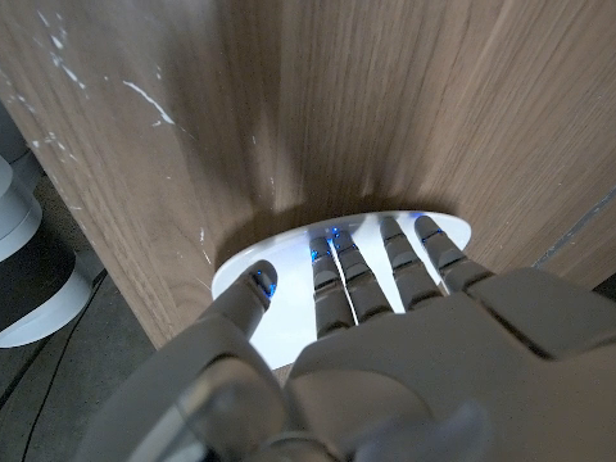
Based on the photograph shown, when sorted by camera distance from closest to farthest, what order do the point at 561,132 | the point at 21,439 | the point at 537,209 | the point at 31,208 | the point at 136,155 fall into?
the point at 136,155 < the point at 561,132 < the point at 537,209 < the point at 31,208 < the point at 21,439

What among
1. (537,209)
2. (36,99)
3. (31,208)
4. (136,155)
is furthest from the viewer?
(31,208)

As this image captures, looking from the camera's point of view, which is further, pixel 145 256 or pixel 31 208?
pixel 31 208

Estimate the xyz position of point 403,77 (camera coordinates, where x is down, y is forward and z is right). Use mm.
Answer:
(-68, 137, 47)

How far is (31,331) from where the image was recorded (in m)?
0.407

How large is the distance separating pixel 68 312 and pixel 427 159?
1.623ft

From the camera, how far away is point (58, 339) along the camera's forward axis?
937 millimetres

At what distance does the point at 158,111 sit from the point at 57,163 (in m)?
0.049

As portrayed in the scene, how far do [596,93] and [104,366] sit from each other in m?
1.180

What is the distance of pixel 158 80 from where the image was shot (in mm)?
122

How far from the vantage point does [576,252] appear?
28.3 cm

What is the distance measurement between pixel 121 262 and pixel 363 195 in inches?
6.02

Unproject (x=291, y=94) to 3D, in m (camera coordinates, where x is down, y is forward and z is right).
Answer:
(-0.057, 0.134, -0.006)

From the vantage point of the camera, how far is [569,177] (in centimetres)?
20.4

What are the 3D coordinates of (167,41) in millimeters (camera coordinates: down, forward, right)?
(-64, 114, -51)

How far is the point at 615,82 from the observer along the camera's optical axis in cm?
15.6

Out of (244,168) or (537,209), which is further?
(537,209)

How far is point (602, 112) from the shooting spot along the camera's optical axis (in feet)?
0.554

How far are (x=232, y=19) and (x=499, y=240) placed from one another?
0.255 m

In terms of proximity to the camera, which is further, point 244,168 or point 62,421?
point 62,421

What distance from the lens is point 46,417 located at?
874 mm

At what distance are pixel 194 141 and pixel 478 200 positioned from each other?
0.193 meters

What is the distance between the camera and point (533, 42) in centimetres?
13.4
